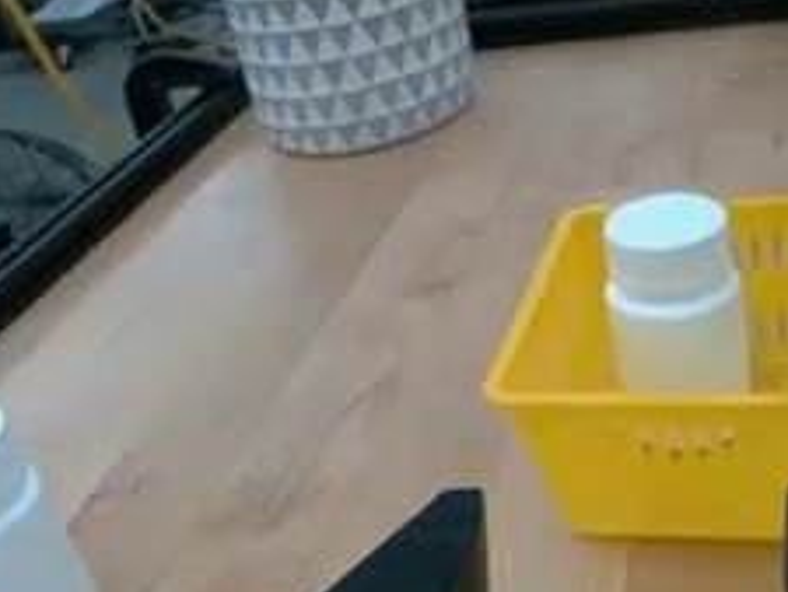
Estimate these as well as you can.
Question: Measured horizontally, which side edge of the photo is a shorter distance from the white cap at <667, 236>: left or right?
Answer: Right

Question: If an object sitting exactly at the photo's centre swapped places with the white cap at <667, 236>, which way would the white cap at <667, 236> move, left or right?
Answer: Left

